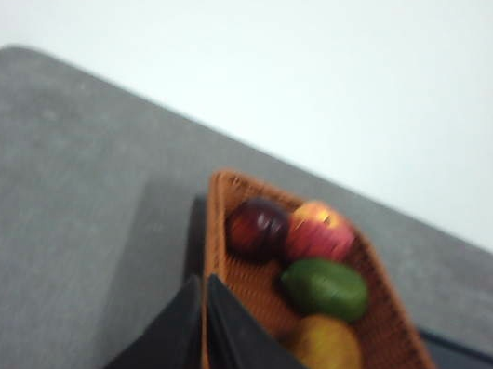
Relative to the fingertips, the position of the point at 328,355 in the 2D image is lower.
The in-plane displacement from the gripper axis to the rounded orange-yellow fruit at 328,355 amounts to 85 millimetres right and 141 millimetres down.
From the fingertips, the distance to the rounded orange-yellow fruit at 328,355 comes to 209 millimetres.
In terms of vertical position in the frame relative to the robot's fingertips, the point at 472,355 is further down.
